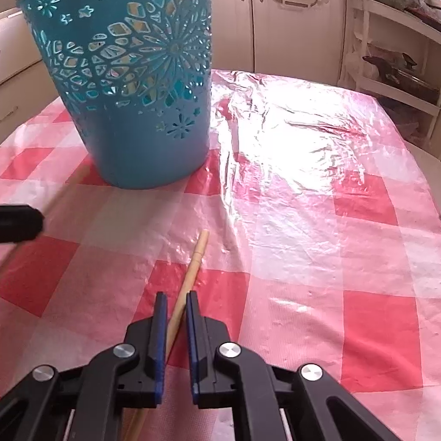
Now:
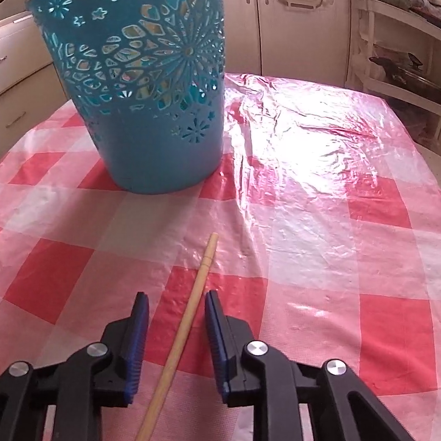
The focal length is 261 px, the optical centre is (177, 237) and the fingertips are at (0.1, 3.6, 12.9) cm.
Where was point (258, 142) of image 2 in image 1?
[245, 139]
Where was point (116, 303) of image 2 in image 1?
[100, 296]
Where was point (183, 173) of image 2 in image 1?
[168, 169]
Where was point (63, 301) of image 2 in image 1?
[49, 294]
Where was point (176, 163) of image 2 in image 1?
[162, 158]
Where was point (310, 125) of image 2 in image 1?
[298, 122]
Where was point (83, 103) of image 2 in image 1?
[70, 99]
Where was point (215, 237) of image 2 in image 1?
[206, 234]
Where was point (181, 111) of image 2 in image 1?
[166, 107]
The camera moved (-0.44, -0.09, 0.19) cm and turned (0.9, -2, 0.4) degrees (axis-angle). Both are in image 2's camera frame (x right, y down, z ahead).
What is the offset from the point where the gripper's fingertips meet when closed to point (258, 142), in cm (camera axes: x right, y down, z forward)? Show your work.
In image 1: (245, 139)
Lens distortion: too large to triangulate
Depth by eye ≈ 21.3 cm
Right of the camera ≈ 7.1 cm
Down from the camera ≈ -8.4 cm
Offset = (right, down, depth) - fingertips = (7.1, -8.4, 21.3) - (0.1, 3.6, 12.9) = (7.0, -12.0, 8.4) cm
Would the fingertips close on that exact spot? no
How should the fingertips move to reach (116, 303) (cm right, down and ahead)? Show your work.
In image 1: (100, 296)
Lens distortion: small
With the camera's turn undone = (100, 296) rotated by (-0.9, 2, -0.4) degrees = (110, 300)
Parallax in x = 110 - 116 = -6 px, too small to triangulate
Depth by eye ≈ 13.8 cm
Right of the camera ≈ -3.4 cm
Down from the camera ≈ 3.6 cm
Offset = (right, down, depth) - fingertips = (-3.4, 3.6, 13.8) - (0.1, 3.6, 12.9) = (-3.5, 0.0, 0.9) cm
Would the fingertips close on that exact spot? maybe
